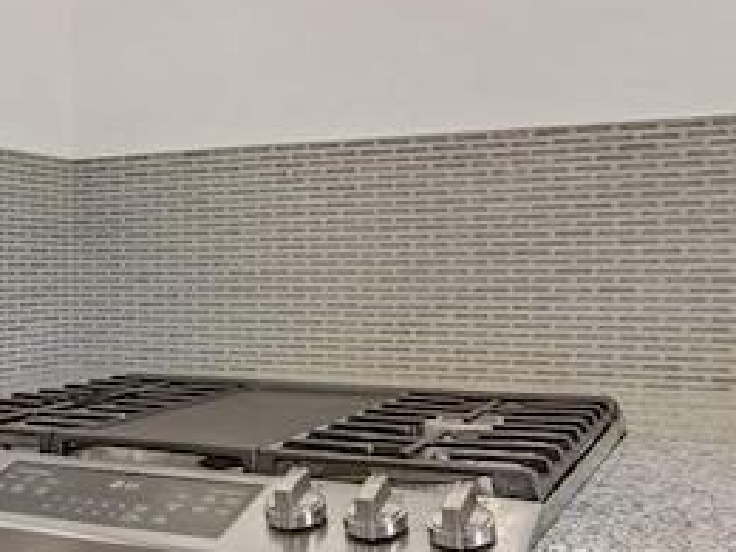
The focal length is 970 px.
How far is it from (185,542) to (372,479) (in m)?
0.16

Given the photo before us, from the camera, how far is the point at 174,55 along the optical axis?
72.9 inches

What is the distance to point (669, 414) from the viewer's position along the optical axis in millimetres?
1428

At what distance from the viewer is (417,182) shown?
1.68m

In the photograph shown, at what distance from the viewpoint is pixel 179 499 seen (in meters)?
0.86

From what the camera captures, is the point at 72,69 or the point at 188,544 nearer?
the point at 188,544

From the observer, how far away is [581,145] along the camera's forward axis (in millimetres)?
1590

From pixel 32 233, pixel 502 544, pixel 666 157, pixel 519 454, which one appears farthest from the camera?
pixel 32 233

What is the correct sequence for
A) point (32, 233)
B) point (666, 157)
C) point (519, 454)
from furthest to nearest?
point (32, 233) → point (666, 157) → point (519, 454)

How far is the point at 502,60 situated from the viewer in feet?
5.37

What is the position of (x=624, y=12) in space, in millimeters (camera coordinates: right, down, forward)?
(392, -410, 1572)

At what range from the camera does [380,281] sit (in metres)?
1.70

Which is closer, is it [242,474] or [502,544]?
[502,544]

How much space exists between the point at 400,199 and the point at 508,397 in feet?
1.58

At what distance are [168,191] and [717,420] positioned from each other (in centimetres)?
104

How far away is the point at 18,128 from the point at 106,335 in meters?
0.44

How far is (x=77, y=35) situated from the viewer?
6.35 ft

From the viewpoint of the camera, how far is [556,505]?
84 cm

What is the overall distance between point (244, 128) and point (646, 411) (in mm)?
857

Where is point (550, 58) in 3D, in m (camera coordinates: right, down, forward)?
(0.29, -0.35, 1.61)

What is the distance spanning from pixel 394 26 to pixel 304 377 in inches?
25.0

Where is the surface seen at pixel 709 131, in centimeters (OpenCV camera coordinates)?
(50, -22, 153)

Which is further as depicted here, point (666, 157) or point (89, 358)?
point (89, 358)
